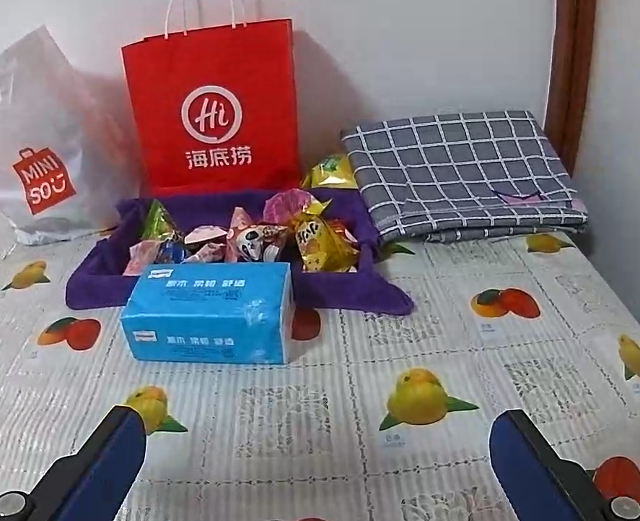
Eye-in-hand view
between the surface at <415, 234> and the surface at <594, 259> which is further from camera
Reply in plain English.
For the surface at <415, 234> versus the surface at <594, 259>, the deeper object is the surface at <594, 259>.
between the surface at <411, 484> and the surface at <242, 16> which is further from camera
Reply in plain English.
For the surface at <411, 484> versus the surface at <242, 16>, the deeper object is the surface at <242, 16>.
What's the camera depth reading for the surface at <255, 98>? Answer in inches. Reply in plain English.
Seen from the camera, the surface at <255, 98> lies at a depth of 22.3 inches.
